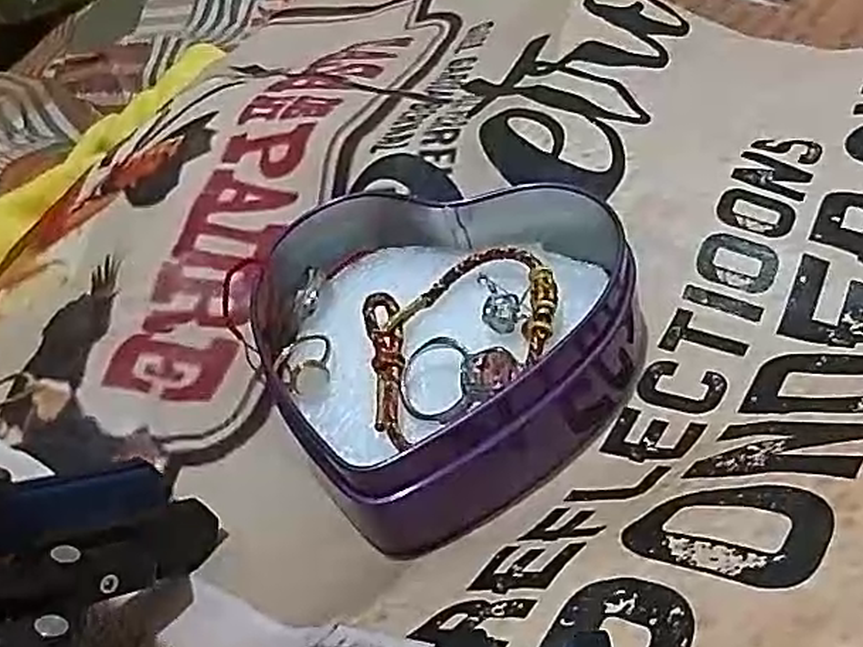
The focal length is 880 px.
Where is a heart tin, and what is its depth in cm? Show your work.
Position in the image: (485, 487)
Endpoints: (288, 428), (625, 238)
Size in the image = sqrt((625 - 288)^2 + (428 - 238)^2) = 387 px
Physical size: about 9.5 cm
Depth = focal length * physical size / size in the image = 880 * 9.5 / 387 = 21.6 cm
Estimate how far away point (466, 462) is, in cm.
19.6
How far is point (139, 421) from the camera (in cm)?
24.2
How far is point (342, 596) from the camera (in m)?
0.203
